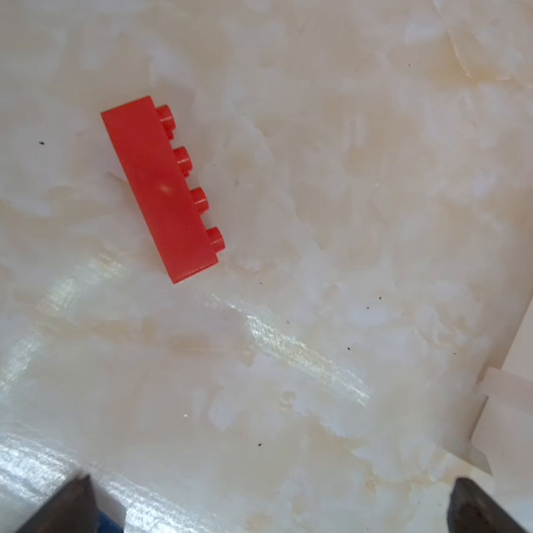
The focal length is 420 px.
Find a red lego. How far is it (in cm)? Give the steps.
Pixel: (162, 188)
Opposite edges: (136, 199), (187, 178)
Apparent size = √((187 − 136)² + (199 − 178)²) = 55 px
Physical size ≈ 2.0 cm
Distance = focal length × physical size / apparent size = 420 × 2.0 / 55 = 15.3 cm
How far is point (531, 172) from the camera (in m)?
0.240
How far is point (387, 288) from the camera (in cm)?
21.8
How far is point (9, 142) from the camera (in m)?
0.173
